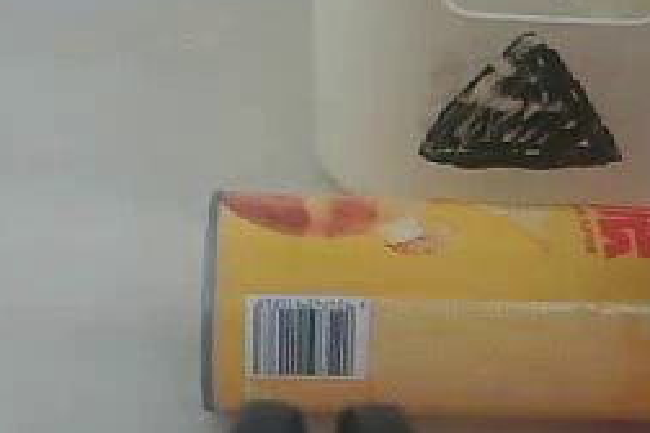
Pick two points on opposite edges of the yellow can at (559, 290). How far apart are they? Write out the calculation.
Real span ≈ 5.8 cm
Edge pixels: (556, 419), (561, 208)
Span in the image = sqrt((561 - 556)^2 + (419 - 208)^2) = 211 px
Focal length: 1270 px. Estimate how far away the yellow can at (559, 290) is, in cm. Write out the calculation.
Depth = focal length * real span / span in the image = 1270 * 5.8 / 211 = 34.9 cm
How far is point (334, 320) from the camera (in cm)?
33.3
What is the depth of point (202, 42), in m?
0.611
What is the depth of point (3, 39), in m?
0.603
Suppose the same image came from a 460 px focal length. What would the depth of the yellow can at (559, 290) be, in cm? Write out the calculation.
Depth = focal length * real span / span in the image = 460 * 5.8 / 211 = 12.6 cm
